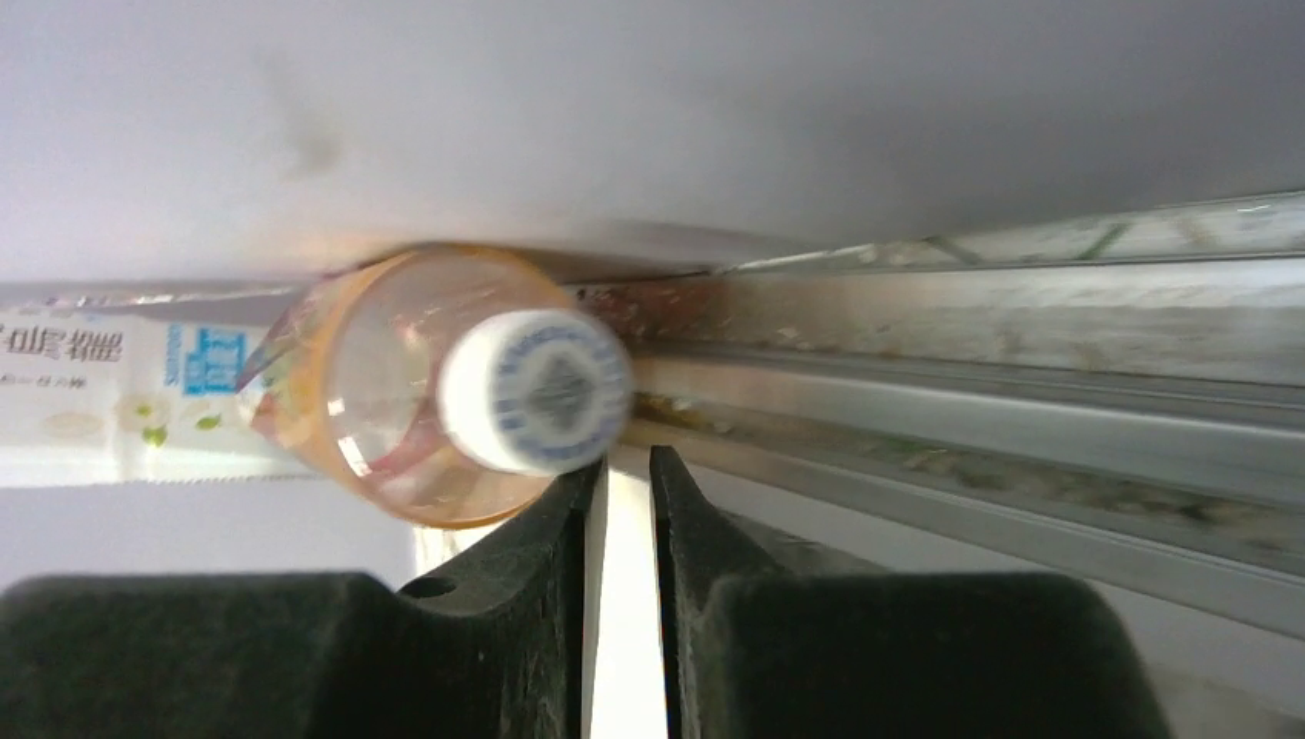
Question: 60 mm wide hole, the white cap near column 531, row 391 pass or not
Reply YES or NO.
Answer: YES

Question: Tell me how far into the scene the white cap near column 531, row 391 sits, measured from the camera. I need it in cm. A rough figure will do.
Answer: 12 cm

